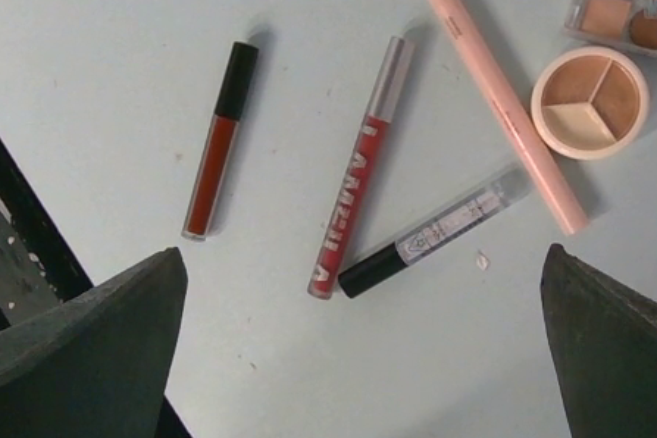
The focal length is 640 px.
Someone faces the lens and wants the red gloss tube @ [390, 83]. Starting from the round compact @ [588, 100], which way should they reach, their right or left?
right

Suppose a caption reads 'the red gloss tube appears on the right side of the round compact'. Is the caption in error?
yes

